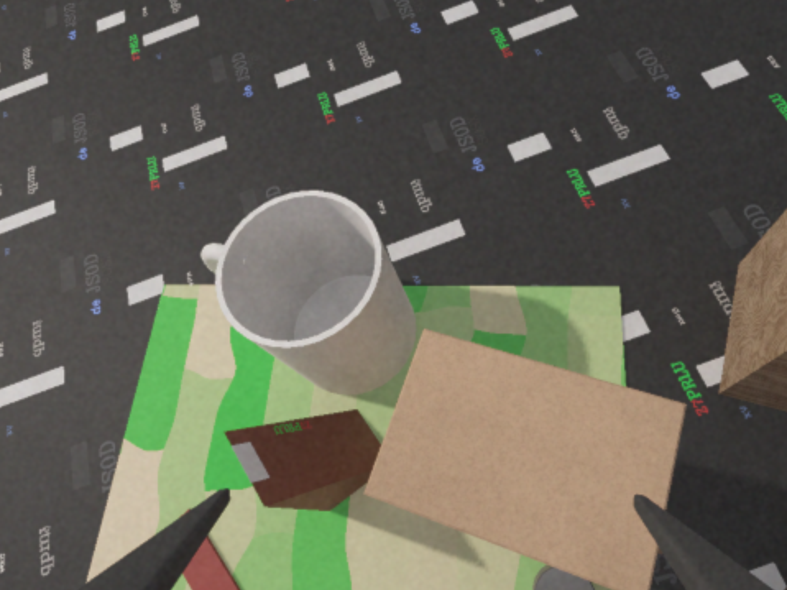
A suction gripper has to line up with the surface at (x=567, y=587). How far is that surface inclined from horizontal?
0°
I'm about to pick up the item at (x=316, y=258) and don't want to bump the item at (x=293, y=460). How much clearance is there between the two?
1.0 centimetres
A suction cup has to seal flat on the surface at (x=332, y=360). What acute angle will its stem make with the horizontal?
0°
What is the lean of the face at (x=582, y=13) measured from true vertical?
90°
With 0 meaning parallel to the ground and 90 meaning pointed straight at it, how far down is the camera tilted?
64°
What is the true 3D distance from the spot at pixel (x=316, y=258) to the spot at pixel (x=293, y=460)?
13.2 centimetres
